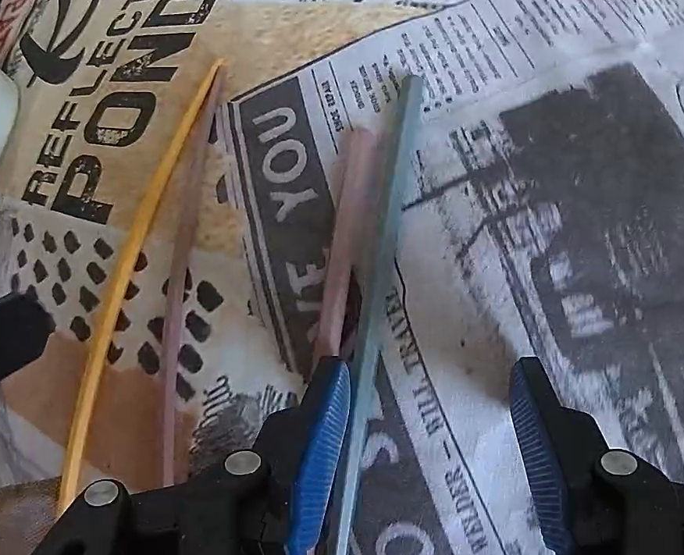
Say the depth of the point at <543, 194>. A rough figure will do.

~13 centimetres

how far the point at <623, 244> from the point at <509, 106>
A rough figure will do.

~6 centimetres

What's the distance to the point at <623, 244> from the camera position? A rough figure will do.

~12 centimetres

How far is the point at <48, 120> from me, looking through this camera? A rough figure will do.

~20 centimetres

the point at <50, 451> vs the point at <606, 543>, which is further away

the point at <50, 451>

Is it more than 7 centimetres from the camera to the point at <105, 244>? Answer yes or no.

yes

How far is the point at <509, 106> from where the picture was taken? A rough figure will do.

~14 centimetres

